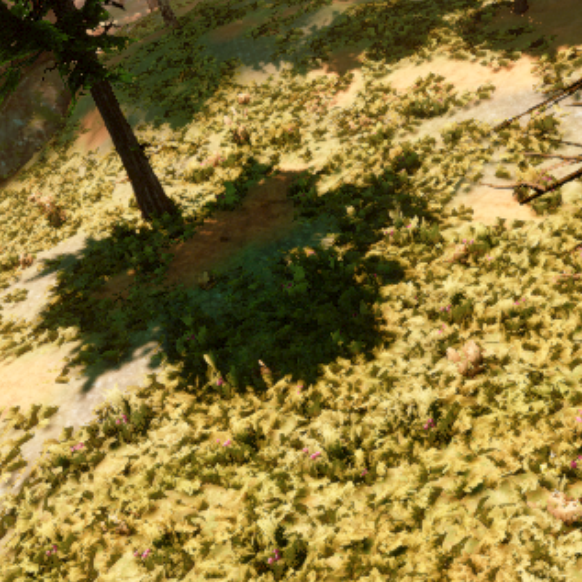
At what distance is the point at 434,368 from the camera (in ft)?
23.9

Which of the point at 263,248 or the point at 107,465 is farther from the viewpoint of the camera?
the point at 263,248

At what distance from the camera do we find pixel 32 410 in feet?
27.2

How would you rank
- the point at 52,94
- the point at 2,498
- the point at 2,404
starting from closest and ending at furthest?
the point at 2,498 < the point at 2,404 < the point at 52,94

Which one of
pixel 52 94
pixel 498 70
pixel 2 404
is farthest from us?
pixel 52 94

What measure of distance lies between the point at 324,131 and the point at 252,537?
1111 cm

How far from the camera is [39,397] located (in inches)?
341

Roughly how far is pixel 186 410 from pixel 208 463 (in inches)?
48.0

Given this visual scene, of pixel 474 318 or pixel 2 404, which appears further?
pixel 2 404

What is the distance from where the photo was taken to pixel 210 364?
7.82 m

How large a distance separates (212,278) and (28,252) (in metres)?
6.01

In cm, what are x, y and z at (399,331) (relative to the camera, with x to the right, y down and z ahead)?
(151, 61, 811)

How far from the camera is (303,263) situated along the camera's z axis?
10203 millimetres

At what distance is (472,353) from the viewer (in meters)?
7.07

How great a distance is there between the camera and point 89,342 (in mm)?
9759

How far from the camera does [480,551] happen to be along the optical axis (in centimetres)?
492

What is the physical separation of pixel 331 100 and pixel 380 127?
2680mm

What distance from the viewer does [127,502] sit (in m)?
6.23

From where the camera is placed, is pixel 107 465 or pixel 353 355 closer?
pixel 107 465

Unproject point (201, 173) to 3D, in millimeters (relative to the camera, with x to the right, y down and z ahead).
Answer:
(-2164, -2731, 14871)

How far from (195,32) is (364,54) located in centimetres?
759

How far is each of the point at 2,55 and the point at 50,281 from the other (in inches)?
187

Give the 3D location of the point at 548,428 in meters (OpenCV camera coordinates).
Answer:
(2.70, 1.47, 5.95)
